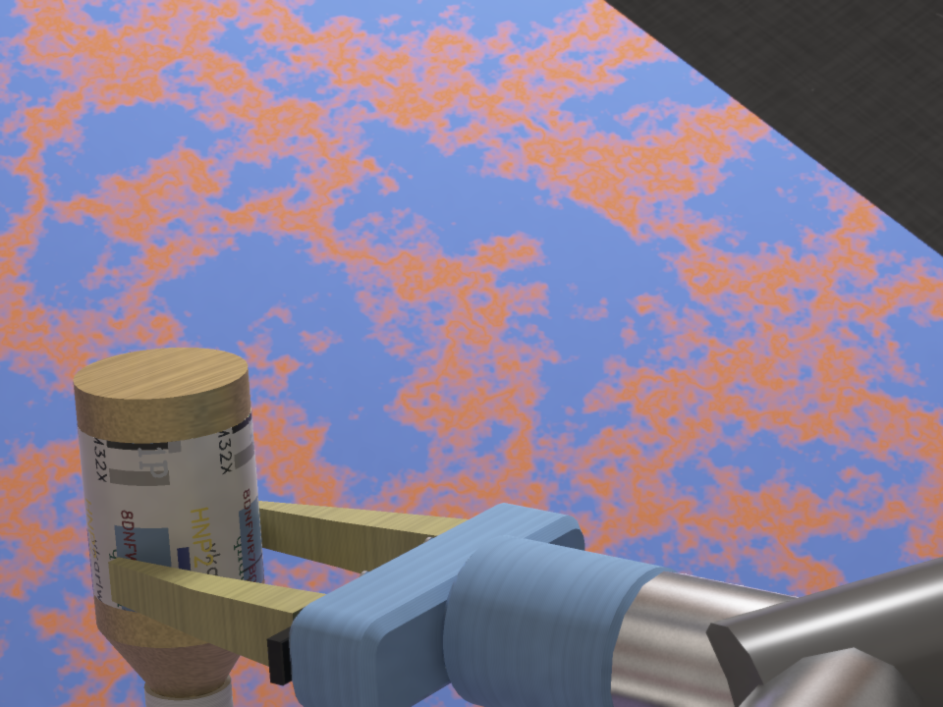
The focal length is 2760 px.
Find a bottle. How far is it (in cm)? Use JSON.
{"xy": [169, 500], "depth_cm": 90.1}
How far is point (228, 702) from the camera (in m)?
0.95
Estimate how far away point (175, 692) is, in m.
0.94
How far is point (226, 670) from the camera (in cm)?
93.9
